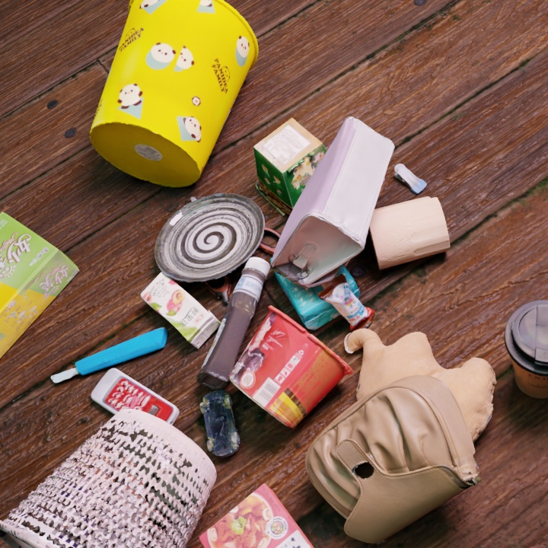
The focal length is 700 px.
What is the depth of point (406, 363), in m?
0.847
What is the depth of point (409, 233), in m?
0.968
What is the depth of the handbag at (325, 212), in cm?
94.6
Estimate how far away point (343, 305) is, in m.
0.937
